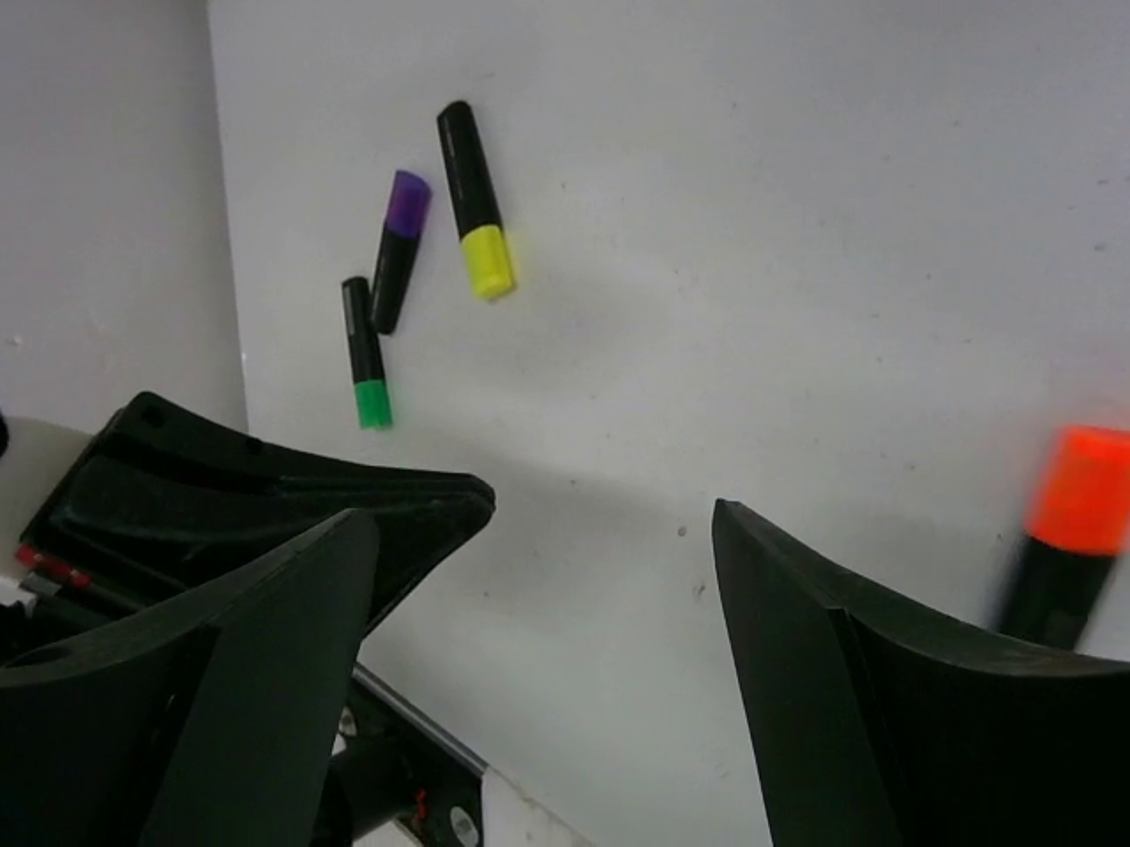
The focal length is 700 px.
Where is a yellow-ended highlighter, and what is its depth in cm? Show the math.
Position in the image: (468, 177)
Edge pixels: (452, 102), (495, 297)
Size in pixels = √((495 - 452)² + (297 - 102)²) = 200 px
Real size ≈ 10.7 cm
Distance from the camera = focal length · real size / size in pixels = 700 · 10.7 / 200 = 37.4 cm
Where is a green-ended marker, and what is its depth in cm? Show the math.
Position in the image: (375, 413)
Edge pixels: (355, 277), (376, 427)
Size in pixels = √((376 - 355)² + (427 - 277)²) = 151 px
Real size ≈ 10.3 cm
Distance from the camera = focal length · real size / size in pixels = 700 · 10.3 / 151 = 47.7 cm
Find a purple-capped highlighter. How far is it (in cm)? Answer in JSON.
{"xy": [410, 198], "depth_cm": 40.7}
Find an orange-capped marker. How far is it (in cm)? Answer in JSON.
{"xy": [1077, 528], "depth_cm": 20.0}
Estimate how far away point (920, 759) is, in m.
0.063
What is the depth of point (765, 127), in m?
0.256
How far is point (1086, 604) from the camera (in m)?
0.203
